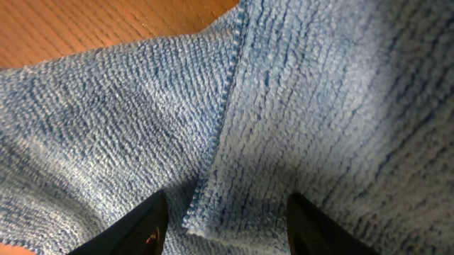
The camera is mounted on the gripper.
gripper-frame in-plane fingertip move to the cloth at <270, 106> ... Right: 1.7 centimeters, then up: 4.3 centimeters
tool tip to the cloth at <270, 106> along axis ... 0.8 centimeters
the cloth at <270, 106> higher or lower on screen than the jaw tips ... Higher
